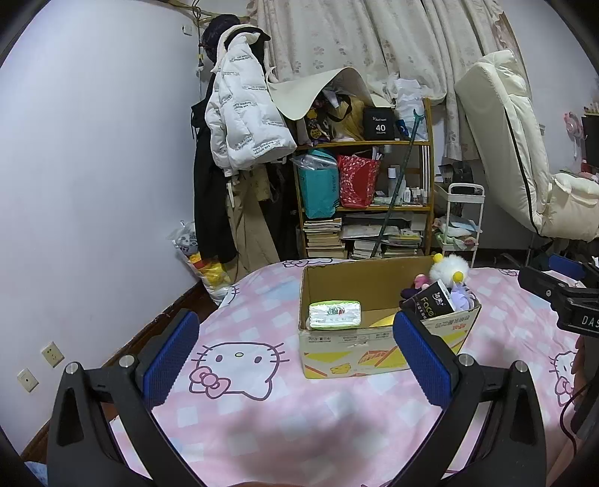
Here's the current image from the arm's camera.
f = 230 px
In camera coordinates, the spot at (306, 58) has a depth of 1022 mm.
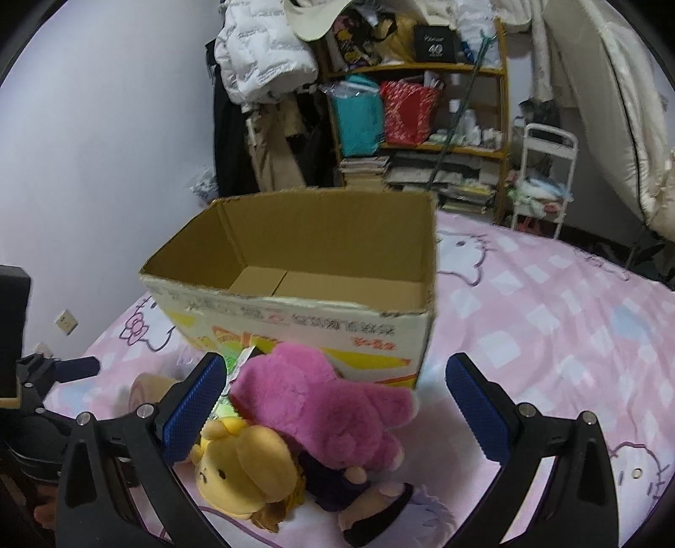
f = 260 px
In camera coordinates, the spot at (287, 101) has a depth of 887 mm.
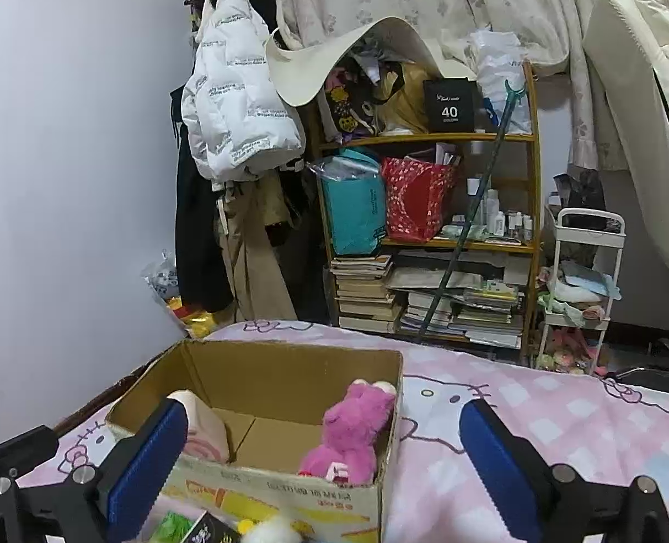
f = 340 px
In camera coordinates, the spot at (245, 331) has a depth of 613 mm.
